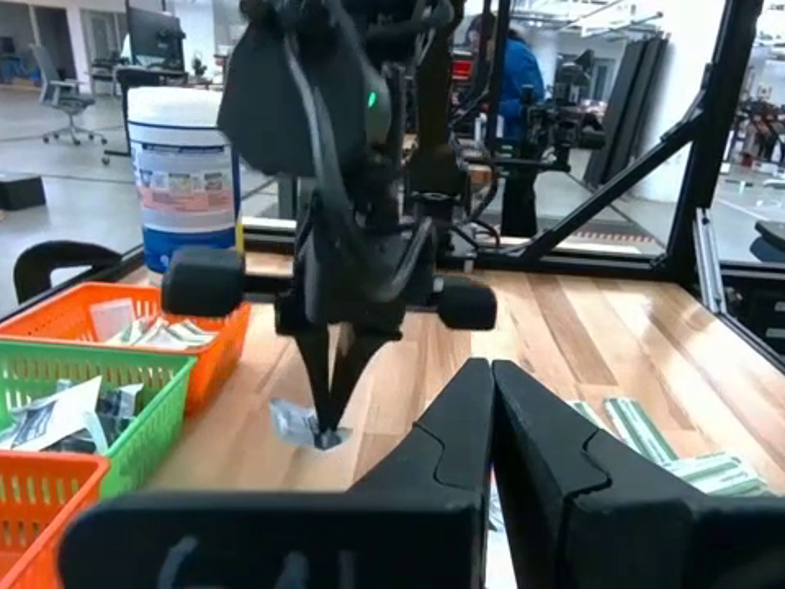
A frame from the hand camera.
<question>If the orange basket at (4, 498) were shoved to the left across the picture, would it head toward the middle or the edge?
A. the middle B. the edge</question>
<answer>B. the edge</answer>
<question>If you counted objects on each side of the photo's vertical midline, which side's count, left or right, would leave out the orange basket at (4, 498)?
A. right B. left</question>
<answer>A. right</answer>
